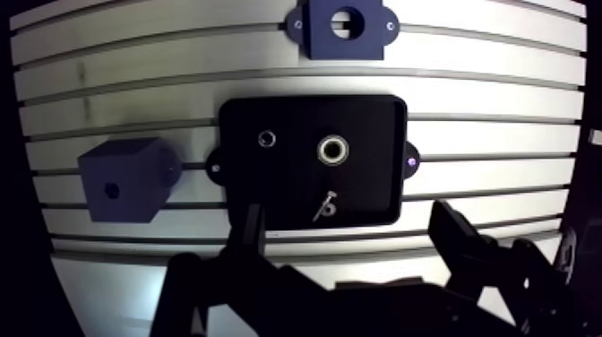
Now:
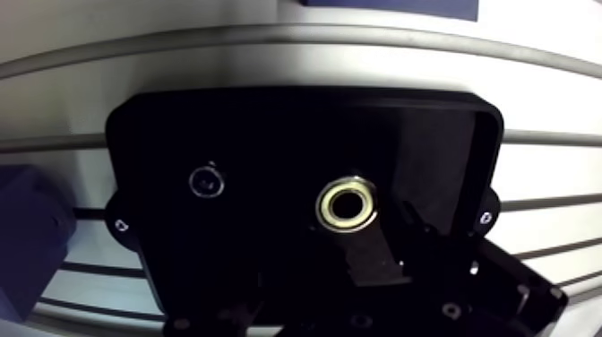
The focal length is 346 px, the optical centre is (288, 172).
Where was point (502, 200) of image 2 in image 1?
[421, 153]
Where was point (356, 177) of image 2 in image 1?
[336, 135]
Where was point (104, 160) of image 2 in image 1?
[209, 133]
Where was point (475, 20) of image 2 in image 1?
[384, 59]
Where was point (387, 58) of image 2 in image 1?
[348, 81]
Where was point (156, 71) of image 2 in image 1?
[242, 87]
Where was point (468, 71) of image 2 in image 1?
[390, 84]
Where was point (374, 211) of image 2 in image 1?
[346, 154]
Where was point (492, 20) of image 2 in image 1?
[400, 57]
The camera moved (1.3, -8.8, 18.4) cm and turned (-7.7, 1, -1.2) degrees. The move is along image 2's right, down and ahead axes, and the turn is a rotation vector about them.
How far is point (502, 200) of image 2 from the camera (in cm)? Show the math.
Same point in image 1: (421, 153)
Lens distortion: too large to triangulate
Depth ≈ 19.4 cm
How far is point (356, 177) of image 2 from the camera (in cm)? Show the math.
Same point in image 1: (336, 135)
Lens distortion: small
Without the rotation = (336, 135) rotated by (7.7, -1, 1.2) degrees = (332, 88)
Shift in y = 88 - 177 = -89 px
Pixels from centre = 88 - 172 = -84 px
Depth = (focal length · move down - pixels from centre · move ahead) / shift = (346 · (-8.8) - (-84) · 18.4) / (-89) = (-3044.8 - (-1545.6)) / (-89) = -1499.2 / (-89) = 16.8 cm
